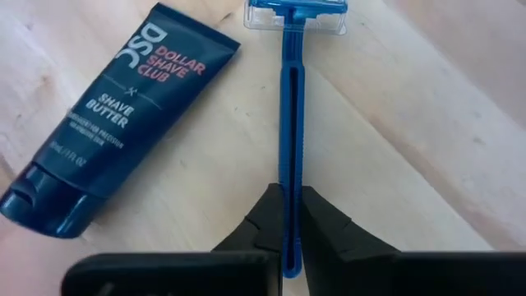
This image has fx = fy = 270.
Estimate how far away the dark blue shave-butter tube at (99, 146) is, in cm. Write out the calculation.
Real span ≈ 9.9 cm
Edge pixels: (32, 229), (200, 23)
Apparent span = √((200 − 32)² + (229 − 23)²) = 266 px
Distance = focal length × real span / apparent span = 270 × 9.9 / 266 = 10.0 cm
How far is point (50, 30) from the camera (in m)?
0.125
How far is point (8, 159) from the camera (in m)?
0.116
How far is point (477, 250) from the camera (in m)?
0.107
